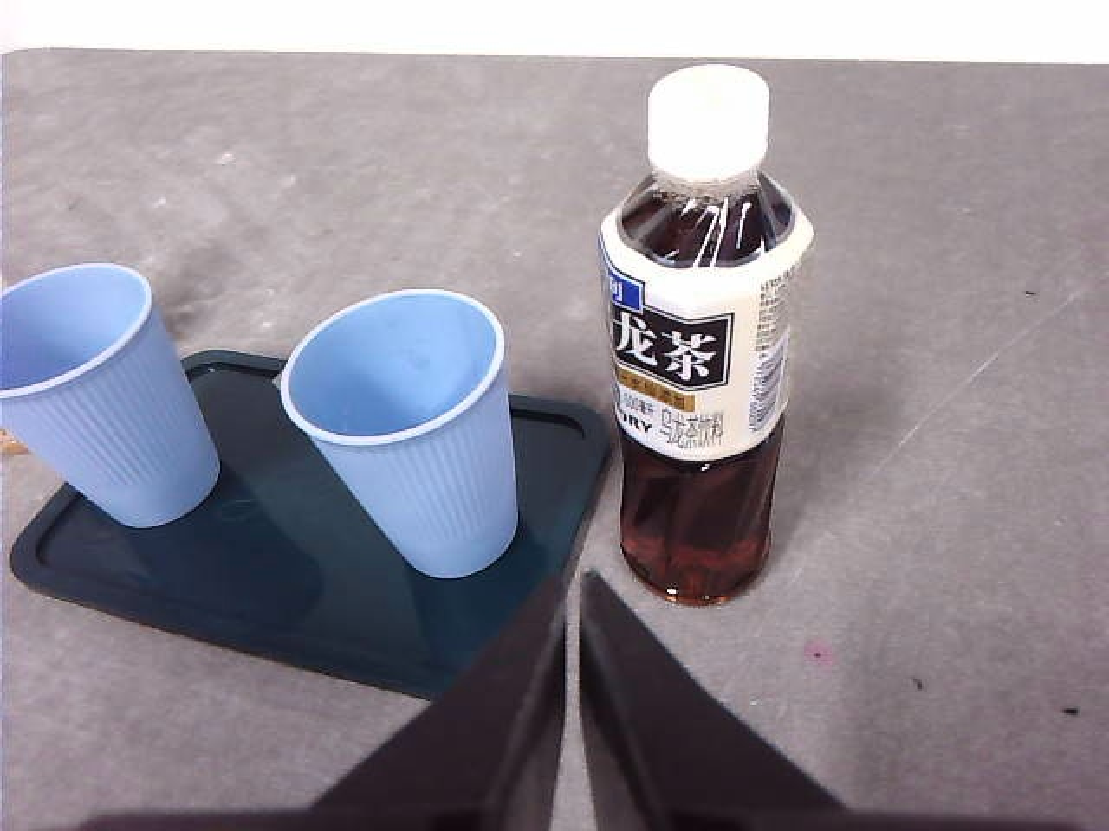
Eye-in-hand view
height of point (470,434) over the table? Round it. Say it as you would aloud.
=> Nine centimetres
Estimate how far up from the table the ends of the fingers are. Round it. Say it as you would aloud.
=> Nineteen centimetres
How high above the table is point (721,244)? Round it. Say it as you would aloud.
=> Eighteen centimetres
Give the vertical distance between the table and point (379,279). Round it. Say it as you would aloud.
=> Zero centimetres
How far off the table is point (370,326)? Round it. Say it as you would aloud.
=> Ten centimetres
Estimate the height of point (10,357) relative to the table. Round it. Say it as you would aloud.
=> Nine centimetres
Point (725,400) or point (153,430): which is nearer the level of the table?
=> Point (153,430)
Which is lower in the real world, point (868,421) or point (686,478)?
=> Point (868,421)
